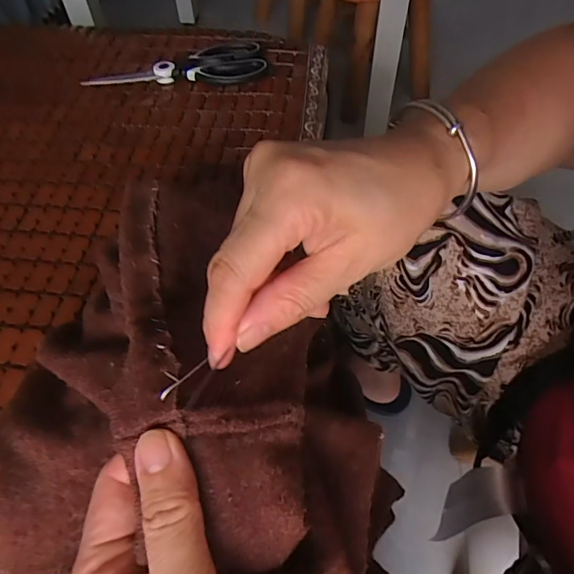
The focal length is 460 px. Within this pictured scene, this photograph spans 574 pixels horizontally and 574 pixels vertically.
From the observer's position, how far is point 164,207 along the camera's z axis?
296 mm

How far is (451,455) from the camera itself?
67.3cm

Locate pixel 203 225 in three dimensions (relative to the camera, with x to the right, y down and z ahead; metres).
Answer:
(-0.052, -0.038, 0.283)

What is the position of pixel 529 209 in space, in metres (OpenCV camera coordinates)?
(0.210, -0.067, 0.394)

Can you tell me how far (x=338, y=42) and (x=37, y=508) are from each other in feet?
3.828

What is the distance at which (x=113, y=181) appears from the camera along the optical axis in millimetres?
419

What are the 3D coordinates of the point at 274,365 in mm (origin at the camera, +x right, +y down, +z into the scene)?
(-6, 37, 212)

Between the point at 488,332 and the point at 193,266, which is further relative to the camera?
the point at 488,332

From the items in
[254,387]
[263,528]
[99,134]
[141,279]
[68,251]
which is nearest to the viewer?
[263,528]

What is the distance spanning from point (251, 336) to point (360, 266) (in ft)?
0.172

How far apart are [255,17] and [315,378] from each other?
57.43 inches

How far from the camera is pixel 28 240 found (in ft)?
1.250

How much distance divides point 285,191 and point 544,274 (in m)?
0.315

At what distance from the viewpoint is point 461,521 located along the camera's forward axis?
0.400 m

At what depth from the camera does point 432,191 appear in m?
0.188

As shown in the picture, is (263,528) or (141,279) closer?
(263,528)

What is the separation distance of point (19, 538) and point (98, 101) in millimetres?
427

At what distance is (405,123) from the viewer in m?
0.215

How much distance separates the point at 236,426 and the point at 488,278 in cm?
28.8

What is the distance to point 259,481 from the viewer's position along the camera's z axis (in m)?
0.177

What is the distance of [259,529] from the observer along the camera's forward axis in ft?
0.562

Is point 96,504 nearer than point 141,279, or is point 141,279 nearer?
point 96,504

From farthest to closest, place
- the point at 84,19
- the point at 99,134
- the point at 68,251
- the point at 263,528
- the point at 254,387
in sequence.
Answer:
the point at 84,19 → the point at 99,134 → the point at 68,251 → the point at 254,387 → the point at 263,528
